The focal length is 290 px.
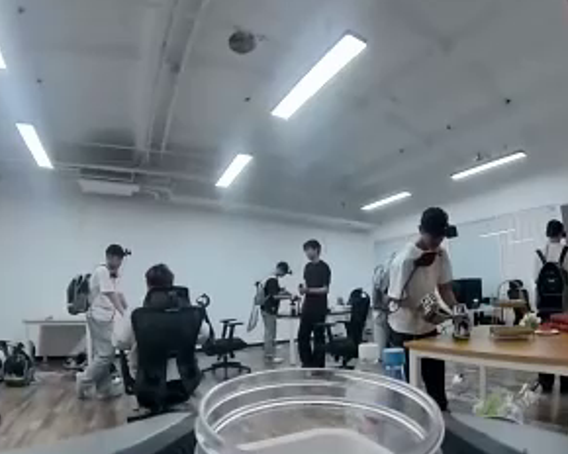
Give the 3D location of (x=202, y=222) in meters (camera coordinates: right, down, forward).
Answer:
(-1.615, -0.114, 5.902)

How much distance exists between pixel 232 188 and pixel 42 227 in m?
3.609

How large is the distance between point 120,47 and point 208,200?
3225 millimetres

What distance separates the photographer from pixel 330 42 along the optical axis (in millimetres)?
3071

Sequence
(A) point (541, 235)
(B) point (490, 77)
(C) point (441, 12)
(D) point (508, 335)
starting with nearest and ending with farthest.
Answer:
(D) point (508, 335) → (C) point (441, 12) → (B) point (490, 77) → (A) point (541, 235)

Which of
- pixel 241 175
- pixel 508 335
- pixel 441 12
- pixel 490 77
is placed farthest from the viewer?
pixel 241 175

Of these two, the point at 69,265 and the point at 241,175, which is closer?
the point at 69,265

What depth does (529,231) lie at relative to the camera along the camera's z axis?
4.115 metres

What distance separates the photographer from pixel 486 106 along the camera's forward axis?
12.485ft

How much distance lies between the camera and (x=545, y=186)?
3964 millimetres

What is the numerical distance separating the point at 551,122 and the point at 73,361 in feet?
28.176

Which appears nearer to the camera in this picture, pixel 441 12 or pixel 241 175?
pixel 441 12

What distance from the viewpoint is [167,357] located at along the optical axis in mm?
1930

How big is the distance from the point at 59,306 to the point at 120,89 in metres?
3.712

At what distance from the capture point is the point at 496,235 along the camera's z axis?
4658 millimetres

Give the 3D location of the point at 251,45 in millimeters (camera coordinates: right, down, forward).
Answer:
(-258, -1352, 2105)

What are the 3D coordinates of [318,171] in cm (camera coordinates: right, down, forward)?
(74.1, -123.9, 653.1)

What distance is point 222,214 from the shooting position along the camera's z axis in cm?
608.4

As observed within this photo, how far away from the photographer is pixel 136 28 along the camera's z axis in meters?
2.609

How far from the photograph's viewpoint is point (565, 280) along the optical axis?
2.012m

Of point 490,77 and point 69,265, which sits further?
point 69,265

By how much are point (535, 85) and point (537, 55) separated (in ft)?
2.003

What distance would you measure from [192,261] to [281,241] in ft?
6.288
